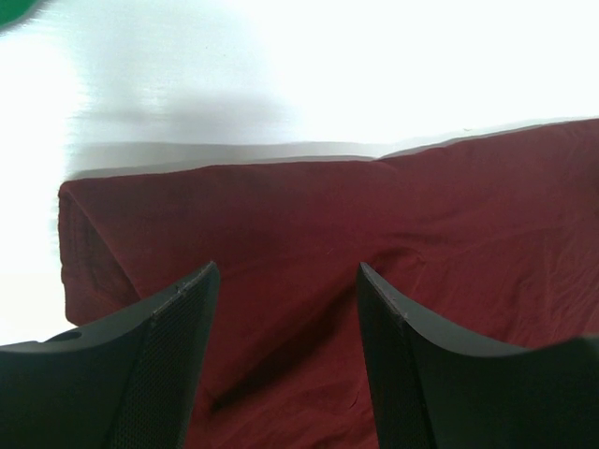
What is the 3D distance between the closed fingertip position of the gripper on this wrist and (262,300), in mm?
97

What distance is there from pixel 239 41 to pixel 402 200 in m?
0.148

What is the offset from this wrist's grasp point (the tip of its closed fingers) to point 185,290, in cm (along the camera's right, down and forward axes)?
(-2.8, 0.2, -3.9)

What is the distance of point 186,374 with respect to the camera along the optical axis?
10.7 cm

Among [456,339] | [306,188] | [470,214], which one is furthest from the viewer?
[470,214]

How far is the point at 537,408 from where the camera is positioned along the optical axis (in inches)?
1.57

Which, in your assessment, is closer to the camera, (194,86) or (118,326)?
(118,326)

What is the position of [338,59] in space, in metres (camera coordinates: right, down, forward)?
(0.023, -0.099, 0.214)

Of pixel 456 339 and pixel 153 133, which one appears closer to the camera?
pixel 456 339

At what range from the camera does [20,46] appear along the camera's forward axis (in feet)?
0.492

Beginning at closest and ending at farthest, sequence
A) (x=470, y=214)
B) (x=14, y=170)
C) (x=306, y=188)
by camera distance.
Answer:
(x=14, y=170) → (x=306, y=188) → (x=470, y=214)

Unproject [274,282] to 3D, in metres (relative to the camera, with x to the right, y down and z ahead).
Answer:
(-0.016, 0.036, 0.240)

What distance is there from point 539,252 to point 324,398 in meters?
0.270

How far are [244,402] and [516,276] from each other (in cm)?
29.7

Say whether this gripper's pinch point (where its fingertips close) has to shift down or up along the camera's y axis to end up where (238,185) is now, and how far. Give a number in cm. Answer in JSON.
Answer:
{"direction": "up", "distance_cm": 4.0}

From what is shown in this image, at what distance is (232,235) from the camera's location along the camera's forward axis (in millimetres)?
208

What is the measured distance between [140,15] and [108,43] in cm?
2.0

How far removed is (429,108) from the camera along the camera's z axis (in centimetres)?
25.5

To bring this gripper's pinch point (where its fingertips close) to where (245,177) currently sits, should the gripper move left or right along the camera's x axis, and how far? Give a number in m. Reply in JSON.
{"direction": "left", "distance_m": 0.023}

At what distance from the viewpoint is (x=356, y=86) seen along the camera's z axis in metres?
0.225

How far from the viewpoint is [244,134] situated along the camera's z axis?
204 millimetres

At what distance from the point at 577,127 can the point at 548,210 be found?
0.078 m

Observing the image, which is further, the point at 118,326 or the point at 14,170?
the point at 14,170

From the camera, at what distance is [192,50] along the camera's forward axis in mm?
179

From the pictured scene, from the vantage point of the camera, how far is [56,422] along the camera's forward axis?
2.20 inches

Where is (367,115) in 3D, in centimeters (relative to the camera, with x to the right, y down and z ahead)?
(4.3, -7.2, 23.5)

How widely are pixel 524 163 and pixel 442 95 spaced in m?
0.113
